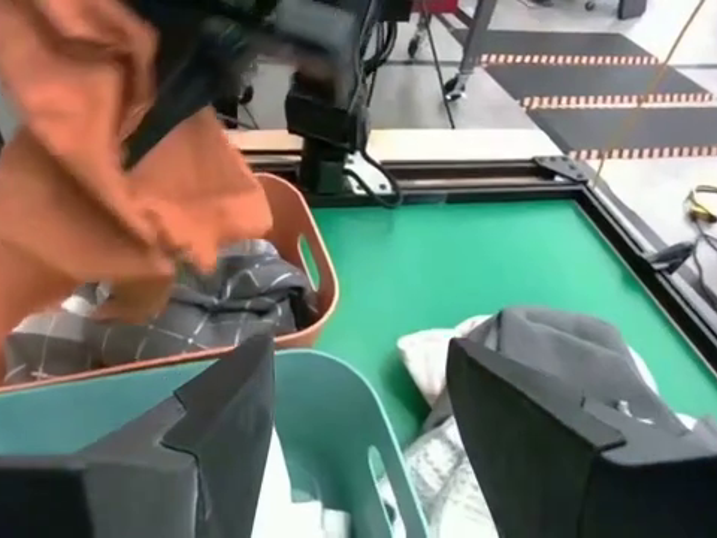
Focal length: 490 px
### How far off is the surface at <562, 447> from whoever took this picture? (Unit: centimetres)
~7 cm

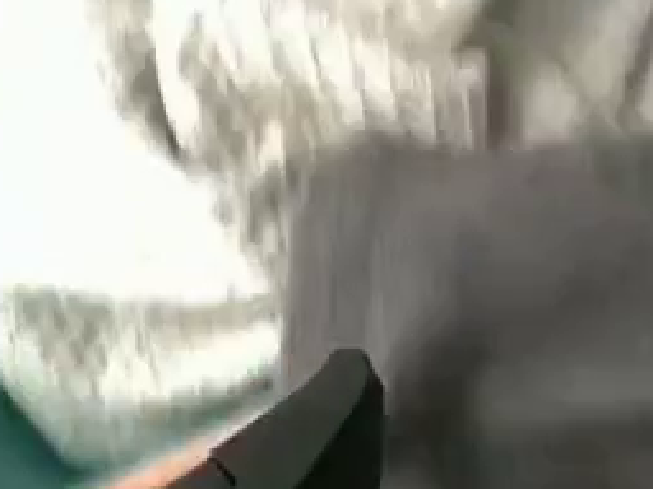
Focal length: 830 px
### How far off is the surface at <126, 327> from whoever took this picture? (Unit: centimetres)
~20 cm

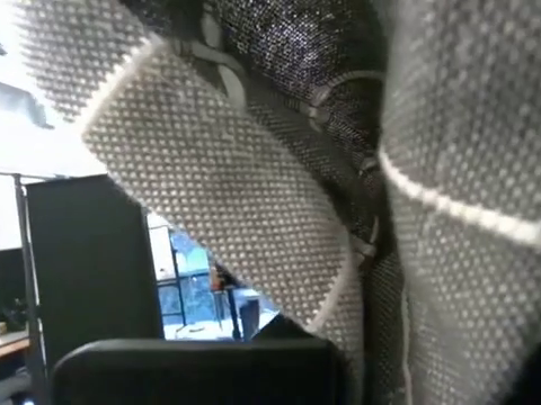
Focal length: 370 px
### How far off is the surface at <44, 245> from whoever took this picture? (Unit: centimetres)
~160 cm

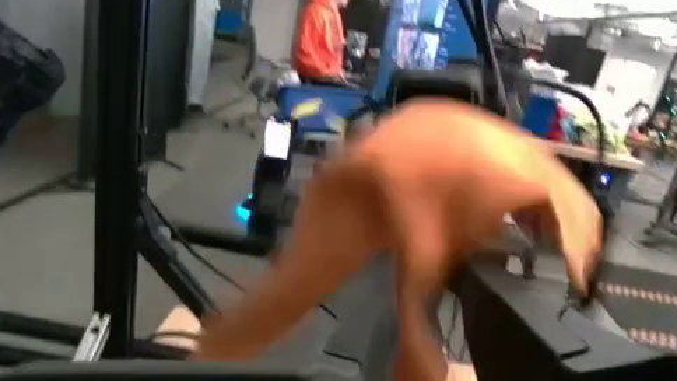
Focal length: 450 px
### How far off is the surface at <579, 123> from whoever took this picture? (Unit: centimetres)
~231 cm

